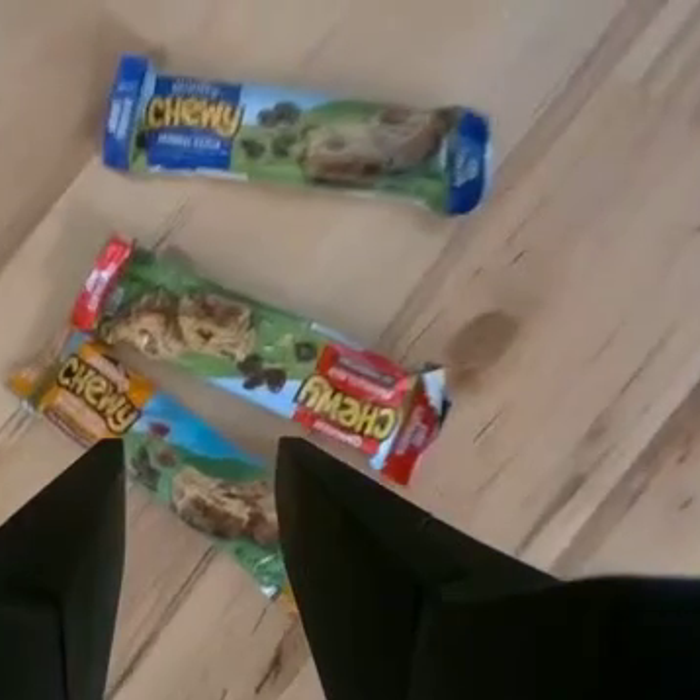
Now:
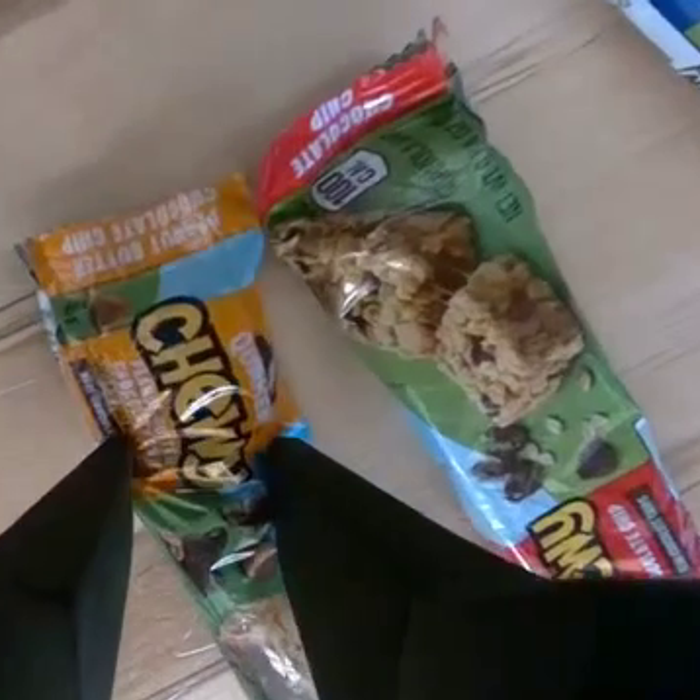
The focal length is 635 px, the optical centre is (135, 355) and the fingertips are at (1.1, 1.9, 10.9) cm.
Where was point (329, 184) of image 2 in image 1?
[109, 306]
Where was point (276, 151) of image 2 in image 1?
[79, 307]
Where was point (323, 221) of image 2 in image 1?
[114, 319]
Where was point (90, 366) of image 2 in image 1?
[51, 412]
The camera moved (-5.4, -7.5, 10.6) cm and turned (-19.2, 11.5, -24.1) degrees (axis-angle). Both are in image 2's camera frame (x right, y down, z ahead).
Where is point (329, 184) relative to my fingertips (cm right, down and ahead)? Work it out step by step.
Match in image 1: (109, 306)
Lens distortion: small
With the camera's turn undone = (109, 306) rotated by (19.2, -11.5, 24.1) degrees = (46, 43)
Disparity in x = 46 - 329 = -283 px
Pixels from centre = 46 - 135 = -89 px
Depth = (focal length * move right - pixels from centre * move ahead) / disparity = (635 * (-5.4) - (-89) * 10.6) / (-283) = (-3429 - (-943.4)) / (-283) = -2485.6 / (-283) = 8.8 cm
Right of the camera = (x - centre x) * depth / focal length = (329 - 135) * 8.8 / 635 = 2.7 cm
Down from the camera = (y - centre y) * depth / focal length = (184 - 355) * 8.8 / 635 = -2.4 cm
From the fingertips = (right, down, depth) - fingertips = (2.7, -2.4, 8.8) - (1.1, 1.9, 10.9) = (1.6, -4.3, -2.1) cm
Between the fingers? no
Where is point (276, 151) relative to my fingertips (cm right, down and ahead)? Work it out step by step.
Match in image 1: (79, 307)
Lens distortion: small
With the camera's turn undone = (79, 307) rotated by (19.2, -11.5, 24.1) degrees = (14, 27)
Disparity in x = 14 - 276 = -262 px
Pixels from centre = 14 - 135 = -121 px
Depth = (focal length * move right - pixels from centre * move ahead) / disparity = (635 * (-5.4) - (-121) * 10.6) / (-262) = (-3429 - (-1282.6)) / (-262) = -2146.4 / (-262) = 8.2 cm
Right of the camera = (x - centre x) * depth / focal length = (276 - 135) * 8.2 / 635 = 1.8 cm
Down from the camera = (y - centre y) * depth / focal length = (151 - 355) * 8.2 / 635 = -2.6 cm
From the fingertips = (right, down, depth) - fingertips = (1.8, -2.6, 8.2) - (1.1, 1.9, 10.9) = (0.7, -4.5, -2.7) cm
Between the fingers? no
